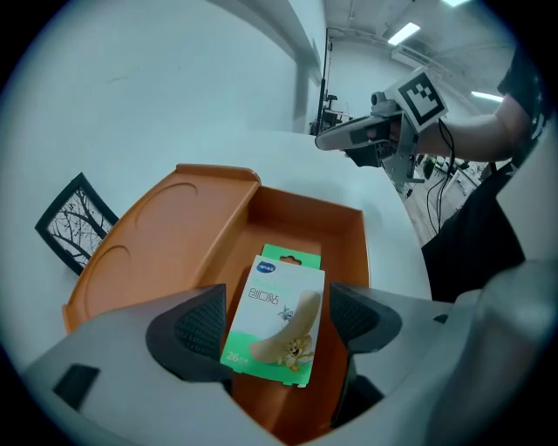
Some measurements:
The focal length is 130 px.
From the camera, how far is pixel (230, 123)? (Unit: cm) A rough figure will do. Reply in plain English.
49 centimetres from the camera.

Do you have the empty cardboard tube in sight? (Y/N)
N.

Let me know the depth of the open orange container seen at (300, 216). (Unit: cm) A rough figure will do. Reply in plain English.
The camera is 17 centimetres from the open orange container seen at (300, 216).

